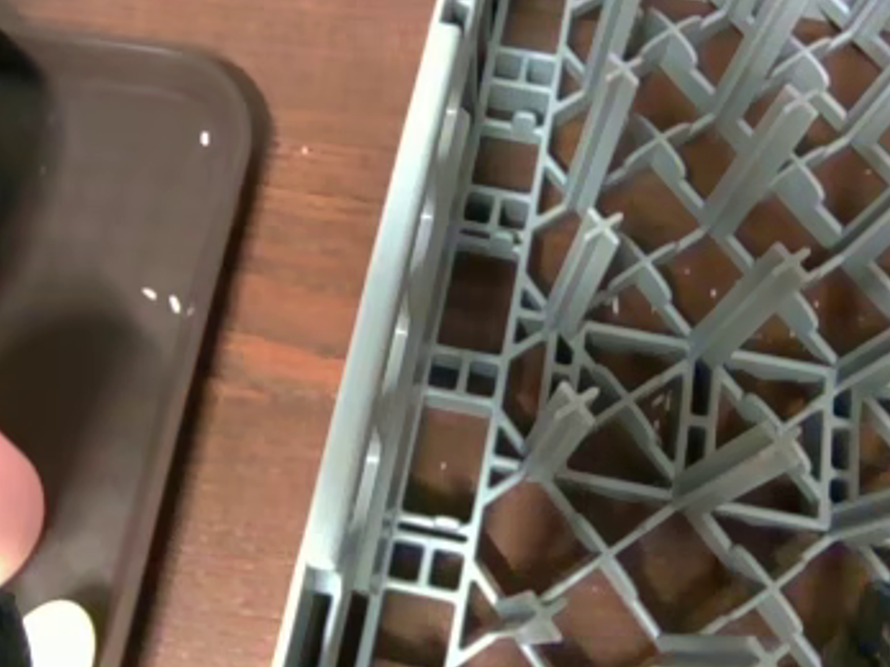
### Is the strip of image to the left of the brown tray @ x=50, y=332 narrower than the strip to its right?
Yes

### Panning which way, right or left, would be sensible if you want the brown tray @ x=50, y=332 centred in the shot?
Left

